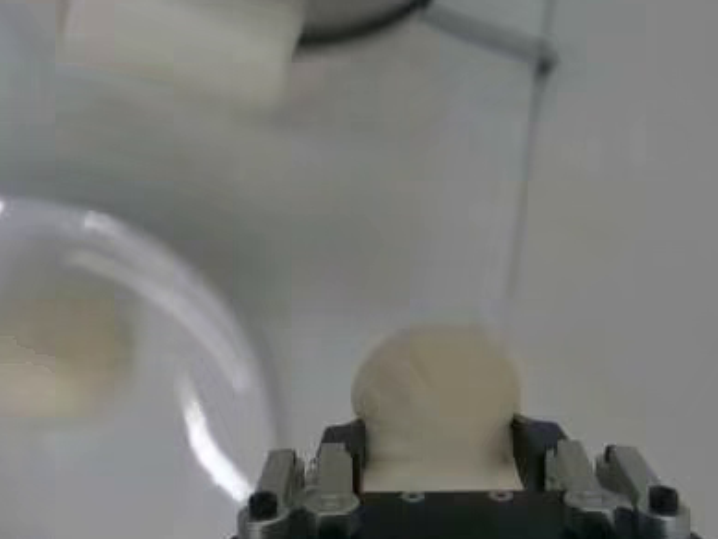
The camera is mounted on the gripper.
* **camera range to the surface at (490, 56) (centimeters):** 53.4
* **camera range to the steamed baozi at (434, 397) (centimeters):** 23.1
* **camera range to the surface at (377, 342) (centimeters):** 48.1
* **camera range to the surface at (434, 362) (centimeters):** 23.6
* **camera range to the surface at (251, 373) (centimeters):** 41.4
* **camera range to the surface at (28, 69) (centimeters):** 39.7
